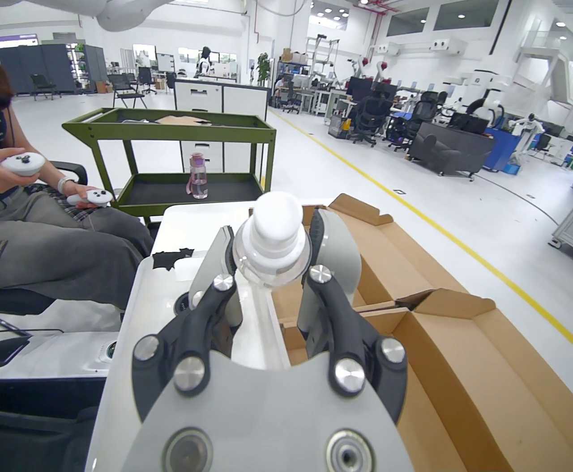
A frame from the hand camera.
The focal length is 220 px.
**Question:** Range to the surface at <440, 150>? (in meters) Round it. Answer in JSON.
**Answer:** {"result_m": 3.1}

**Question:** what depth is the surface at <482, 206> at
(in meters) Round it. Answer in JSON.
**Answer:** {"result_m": 2.4}

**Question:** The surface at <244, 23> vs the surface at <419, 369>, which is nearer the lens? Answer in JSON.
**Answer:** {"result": "surface at <419, 369>"}

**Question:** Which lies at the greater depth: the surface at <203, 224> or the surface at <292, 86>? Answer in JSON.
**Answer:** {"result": "surface at <292, 86>"}

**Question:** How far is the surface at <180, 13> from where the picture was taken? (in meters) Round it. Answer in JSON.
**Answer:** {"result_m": 5.4}

